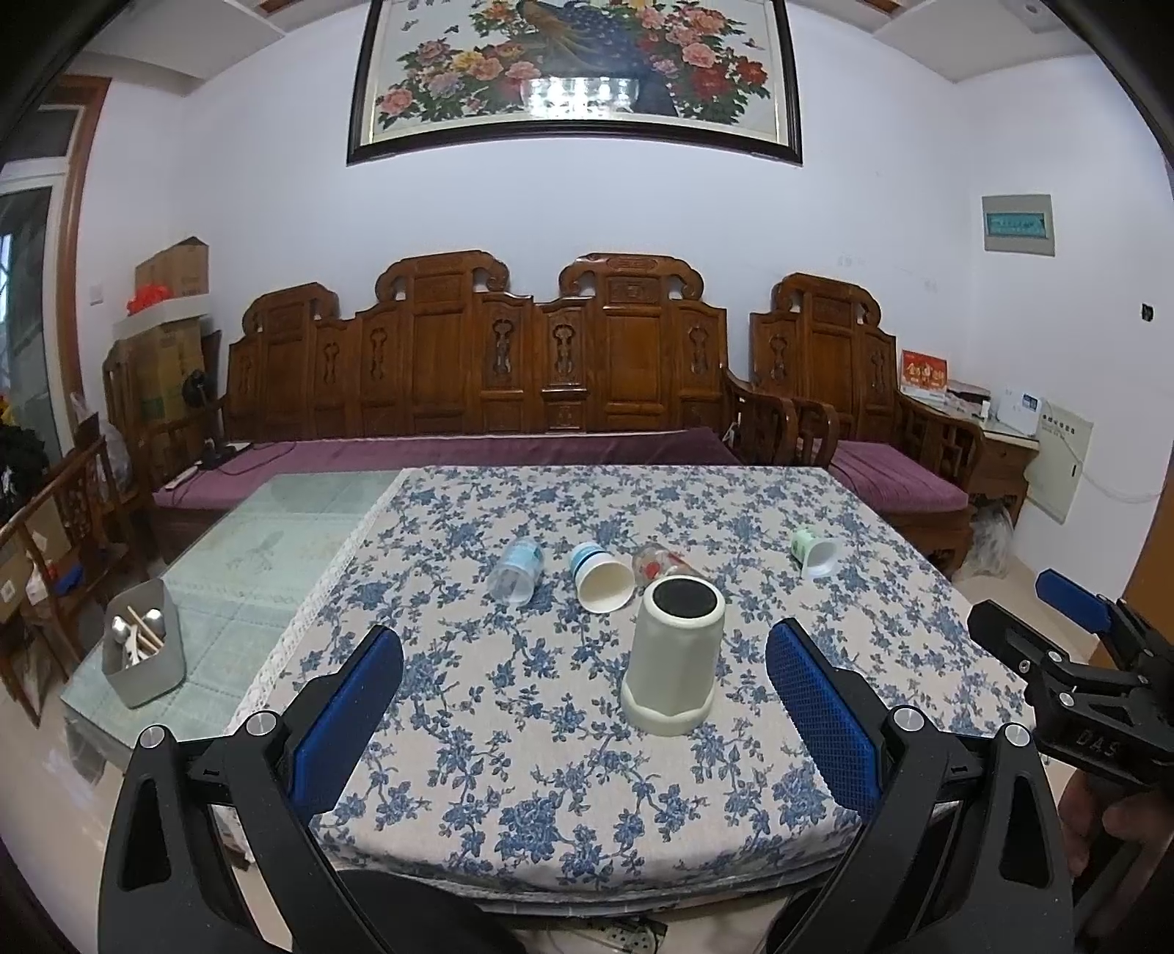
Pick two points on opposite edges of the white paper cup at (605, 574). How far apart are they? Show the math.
True span ~ 7.1 cm
Opposite edges: (574, 583), (631, 567)
Span in the image = sqrt((631 - 574)**2 + (583 - 567)**2) = 59 px
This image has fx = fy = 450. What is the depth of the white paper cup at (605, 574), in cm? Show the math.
Depth = focal length * true span / span in the image = 450 * 7.1 / 59 = 54.2 cm
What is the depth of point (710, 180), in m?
1.36
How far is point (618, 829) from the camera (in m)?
0.29
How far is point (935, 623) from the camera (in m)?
0.48
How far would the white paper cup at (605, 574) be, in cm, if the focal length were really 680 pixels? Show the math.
Depth = focal length * true span / span in the image = 680 * 7.1 / 59 = 81.8 cm
